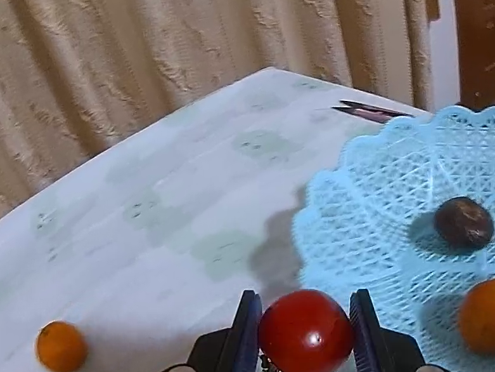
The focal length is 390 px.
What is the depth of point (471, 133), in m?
0.27
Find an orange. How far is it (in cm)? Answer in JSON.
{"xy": [494, 317], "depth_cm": 16.5}
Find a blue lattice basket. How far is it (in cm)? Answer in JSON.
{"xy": [364, 225], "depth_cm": 24.9}
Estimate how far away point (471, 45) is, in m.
1.43
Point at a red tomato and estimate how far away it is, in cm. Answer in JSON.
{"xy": [307, 337], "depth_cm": 10.4}
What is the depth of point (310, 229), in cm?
21.8
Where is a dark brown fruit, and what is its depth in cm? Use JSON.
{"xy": [466, 225], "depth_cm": 22.2}
